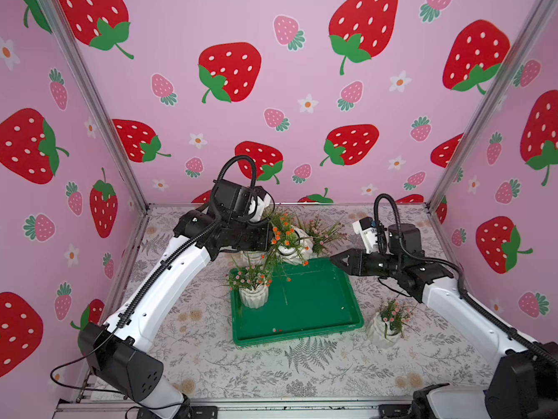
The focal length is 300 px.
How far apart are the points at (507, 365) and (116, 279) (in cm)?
109.3
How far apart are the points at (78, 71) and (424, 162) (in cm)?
114.2
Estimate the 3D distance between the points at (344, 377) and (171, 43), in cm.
101.6
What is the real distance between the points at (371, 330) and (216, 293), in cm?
48.8
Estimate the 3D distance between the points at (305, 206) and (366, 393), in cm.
70.4
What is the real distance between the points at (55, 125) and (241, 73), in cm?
51.0
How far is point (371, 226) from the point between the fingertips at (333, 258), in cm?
13.4
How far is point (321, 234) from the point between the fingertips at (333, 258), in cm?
15.5
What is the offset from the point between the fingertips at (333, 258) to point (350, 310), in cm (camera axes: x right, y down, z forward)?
7.4, 16.8, 11.3
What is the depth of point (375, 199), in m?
0.70
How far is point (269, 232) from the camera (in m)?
0.65
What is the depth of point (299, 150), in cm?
108.4
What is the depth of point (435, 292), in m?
0.57
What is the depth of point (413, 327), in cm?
91.6
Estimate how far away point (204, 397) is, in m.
0.80
